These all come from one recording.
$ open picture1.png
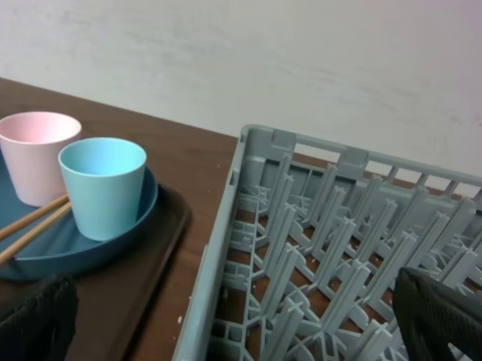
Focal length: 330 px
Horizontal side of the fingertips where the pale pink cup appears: left
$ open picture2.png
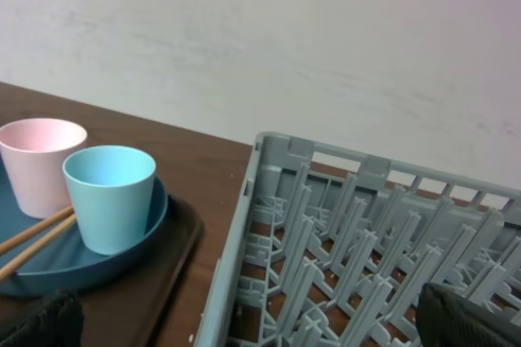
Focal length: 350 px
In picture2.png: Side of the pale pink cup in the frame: left.
